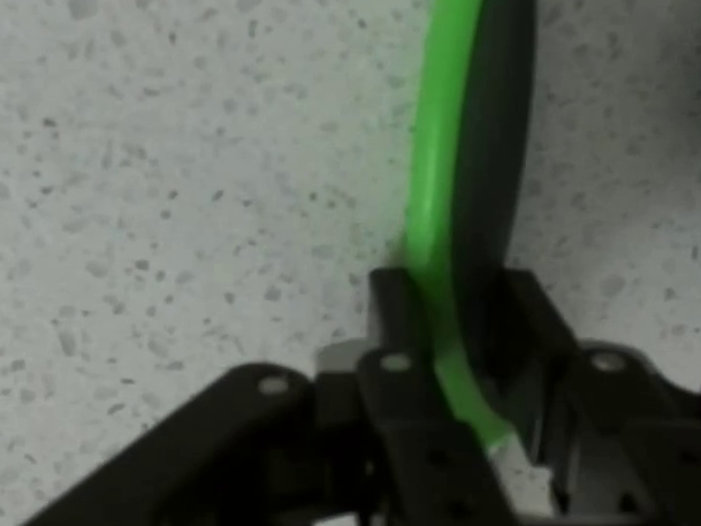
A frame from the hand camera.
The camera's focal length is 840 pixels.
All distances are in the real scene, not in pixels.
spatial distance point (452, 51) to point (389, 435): 8 centimetres.
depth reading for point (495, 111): 16 centimetres.
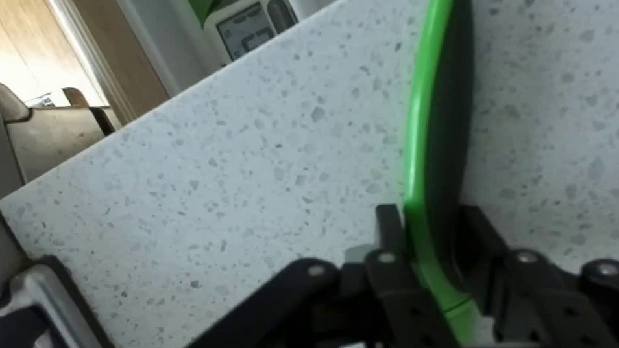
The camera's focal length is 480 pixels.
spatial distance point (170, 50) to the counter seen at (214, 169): 16 centimetres.
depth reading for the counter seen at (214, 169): 19 centimetres.
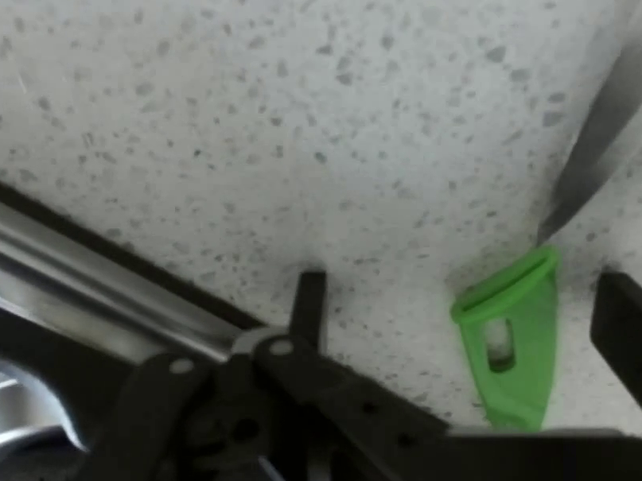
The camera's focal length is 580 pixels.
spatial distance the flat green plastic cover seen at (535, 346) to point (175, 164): 11 centimetres.
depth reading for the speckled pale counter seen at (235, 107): 13 centimetres.
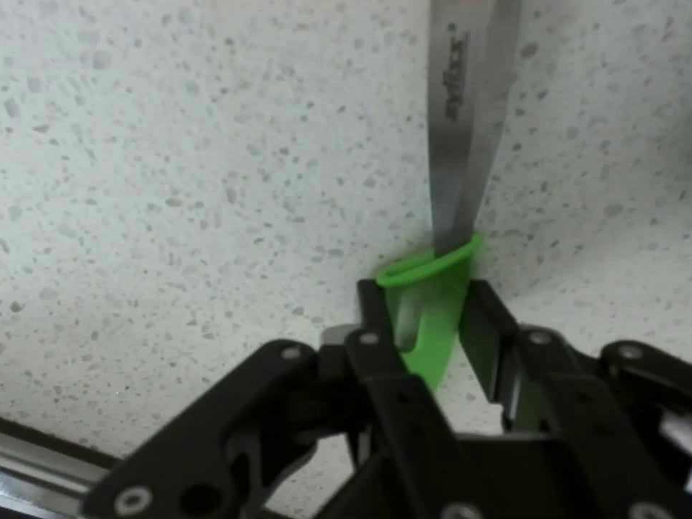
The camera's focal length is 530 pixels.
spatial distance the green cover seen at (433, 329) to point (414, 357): 1 centimetre.
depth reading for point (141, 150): 14 centimetres.
